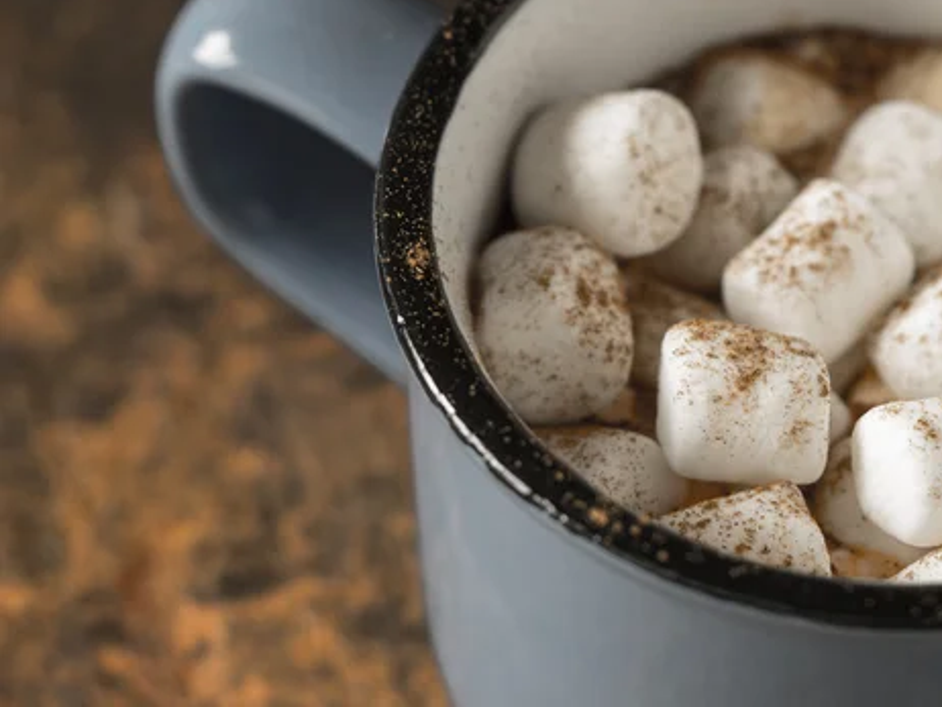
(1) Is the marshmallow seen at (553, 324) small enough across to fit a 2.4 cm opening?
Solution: yes
